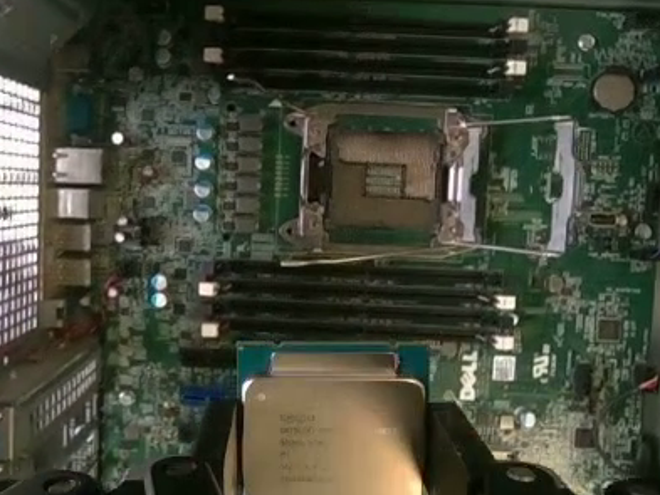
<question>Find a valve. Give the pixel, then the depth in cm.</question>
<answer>I can't answer that: there isn't a valve in the photo.</answer>
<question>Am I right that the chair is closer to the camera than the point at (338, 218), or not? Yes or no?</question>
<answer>I'd need a view that shows the chair, and this one doesn't.</answer>
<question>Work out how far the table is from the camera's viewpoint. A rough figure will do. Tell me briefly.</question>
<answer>I'd need a view that shows the table, and this one doesn't.</answer>
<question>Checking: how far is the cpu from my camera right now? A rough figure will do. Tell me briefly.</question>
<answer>In camera coordinates, the cpu has a depth of 14 centimetres.</answer>
